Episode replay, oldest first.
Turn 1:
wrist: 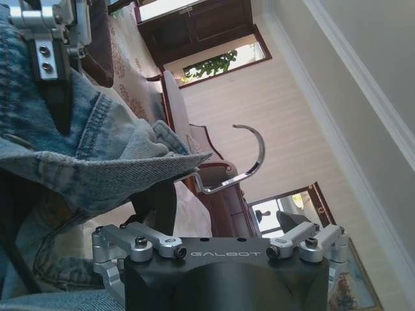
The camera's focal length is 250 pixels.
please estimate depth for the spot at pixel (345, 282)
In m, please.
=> 3.01 m.
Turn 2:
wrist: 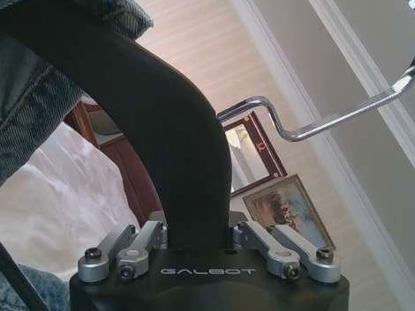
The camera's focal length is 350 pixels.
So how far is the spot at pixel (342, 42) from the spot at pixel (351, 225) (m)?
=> 1.83 m.
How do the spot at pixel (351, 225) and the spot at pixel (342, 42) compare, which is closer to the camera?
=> The spot at pixel (342, 42).
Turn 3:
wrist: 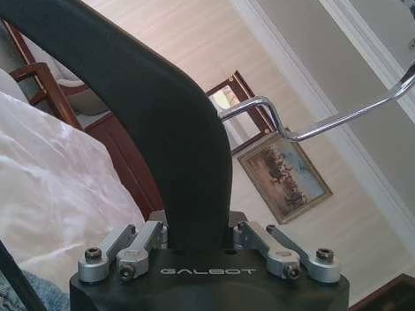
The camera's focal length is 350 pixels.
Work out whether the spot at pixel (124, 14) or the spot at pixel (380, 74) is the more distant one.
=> The spot at pixel (124, 14).
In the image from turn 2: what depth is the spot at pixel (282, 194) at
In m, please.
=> 3.64 m.
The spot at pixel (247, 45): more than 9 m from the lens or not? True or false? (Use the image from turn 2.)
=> False.
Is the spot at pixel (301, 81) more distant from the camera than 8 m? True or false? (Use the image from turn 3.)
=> False.
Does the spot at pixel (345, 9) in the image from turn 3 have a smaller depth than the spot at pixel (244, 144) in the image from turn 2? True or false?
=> True.
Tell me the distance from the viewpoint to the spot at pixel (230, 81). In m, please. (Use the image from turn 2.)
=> 3.86 m.
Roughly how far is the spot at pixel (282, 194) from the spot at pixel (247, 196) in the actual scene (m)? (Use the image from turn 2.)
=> 0.36 m.
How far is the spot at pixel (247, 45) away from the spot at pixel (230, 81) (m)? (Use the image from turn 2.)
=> 0.49 m.
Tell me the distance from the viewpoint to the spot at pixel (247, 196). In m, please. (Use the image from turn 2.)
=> 3.62 m.
